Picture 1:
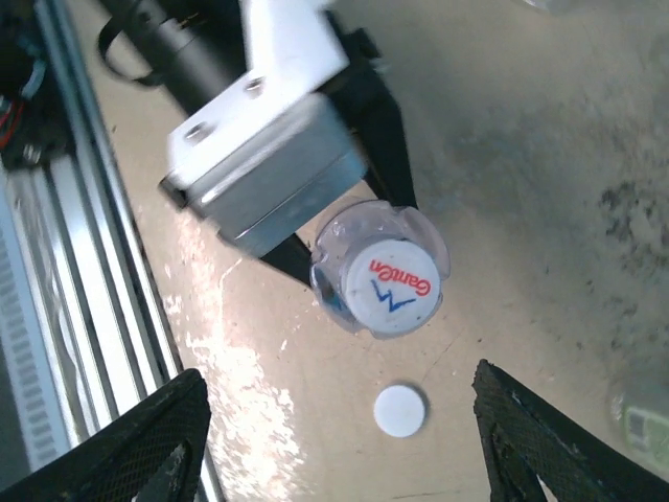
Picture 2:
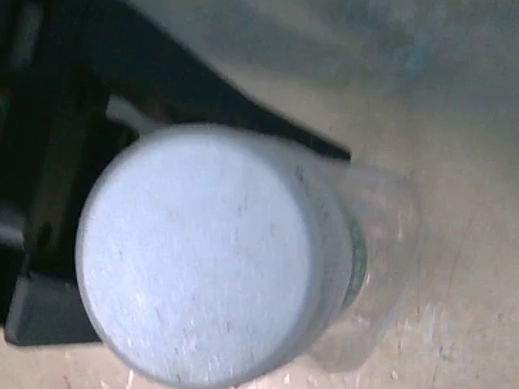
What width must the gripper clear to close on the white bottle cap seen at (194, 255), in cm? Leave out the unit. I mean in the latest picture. 4.0
